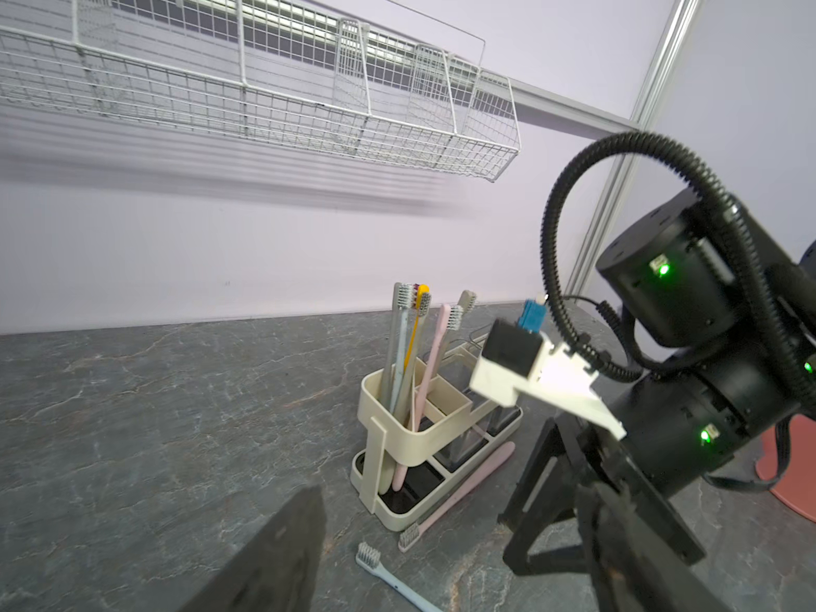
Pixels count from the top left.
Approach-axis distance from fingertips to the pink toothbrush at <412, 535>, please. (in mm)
Approx. 131 mm.

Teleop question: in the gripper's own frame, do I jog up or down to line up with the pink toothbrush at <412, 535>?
It's down.

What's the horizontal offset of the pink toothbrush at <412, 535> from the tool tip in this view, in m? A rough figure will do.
Close to 0.03 m to the left.

